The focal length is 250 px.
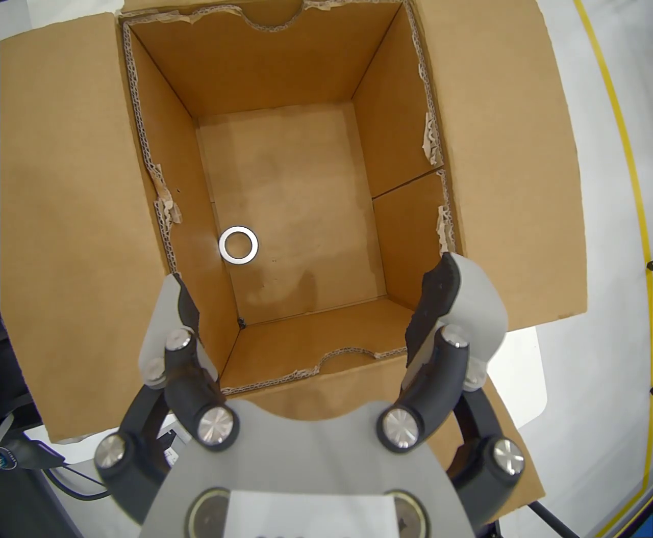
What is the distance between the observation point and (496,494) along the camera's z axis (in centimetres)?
5.3

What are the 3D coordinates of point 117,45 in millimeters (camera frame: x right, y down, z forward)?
(-141, -155, 159)

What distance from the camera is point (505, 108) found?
190 mm

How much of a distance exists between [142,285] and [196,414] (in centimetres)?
14.6

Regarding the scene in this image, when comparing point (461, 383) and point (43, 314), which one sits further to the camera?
point (43, 314)

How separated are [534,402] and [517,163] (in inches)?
18.94

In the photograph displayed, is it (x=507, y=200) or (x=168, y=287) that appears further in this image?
(x=507, y=200)

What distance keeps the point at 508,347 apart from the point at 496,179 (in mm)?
356

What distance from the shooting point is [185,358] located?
78 mm

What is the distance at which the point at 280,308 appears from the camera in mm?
345

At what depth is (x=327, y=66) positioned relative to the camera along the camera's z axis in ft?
0.85

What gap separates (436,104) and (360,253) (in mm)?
205

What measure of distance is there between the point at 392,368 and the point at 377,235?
20.0cm

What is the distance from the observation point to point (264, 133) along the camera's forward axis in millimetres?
325

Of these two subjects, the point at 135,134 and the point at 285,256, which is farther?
the point at 285,256

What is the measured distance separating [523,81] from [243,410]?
0.30 m

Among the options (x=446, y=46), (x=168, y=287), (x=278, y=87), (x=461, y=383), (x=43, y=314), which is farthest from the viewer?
(x=278, y=87)

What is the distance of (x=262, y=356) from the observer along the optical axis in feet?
0.81

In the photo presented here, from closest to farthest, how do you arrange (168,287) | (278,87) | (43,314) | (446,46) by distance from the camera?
(168,287) < (43,314) < (446,46) < (278,87)

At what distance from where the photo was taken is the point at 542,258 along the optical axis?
0.20 metres

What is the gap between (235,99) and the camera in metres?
0.29

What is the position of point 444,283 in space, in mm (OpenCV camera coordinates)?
(49, 9, 90)

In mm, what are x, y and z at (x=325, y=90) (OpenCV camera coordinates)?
(14, -218, 303)
